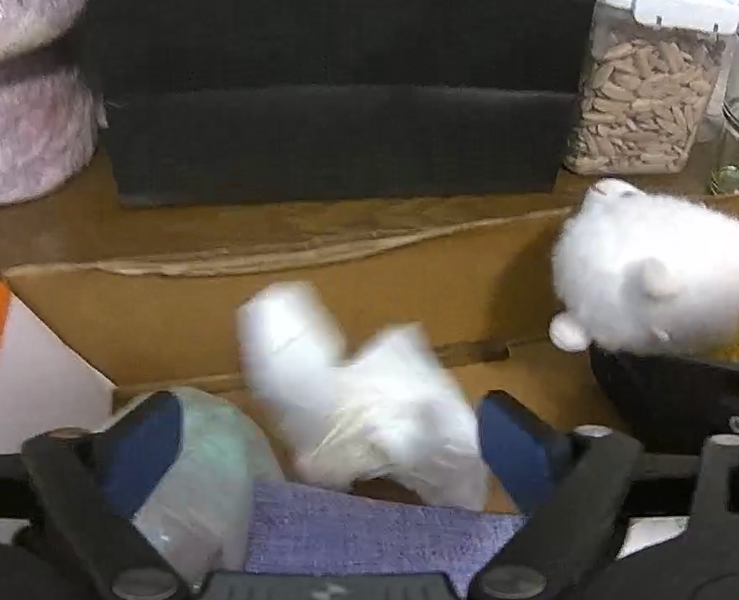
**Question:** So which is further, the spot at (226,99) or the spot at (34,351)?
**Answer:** spot at (226,99)

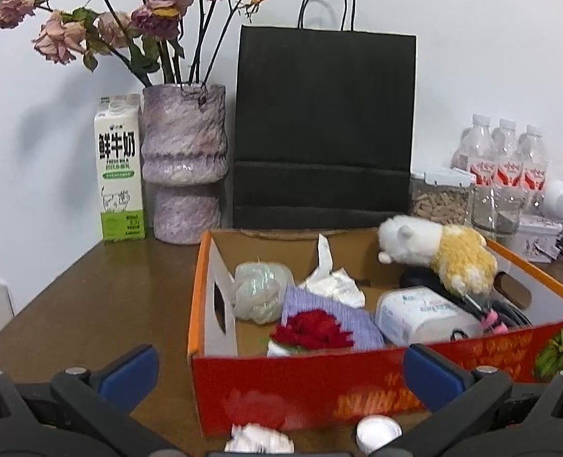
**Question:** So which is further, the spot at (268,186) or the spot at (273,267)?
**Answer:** spot at (268,186)

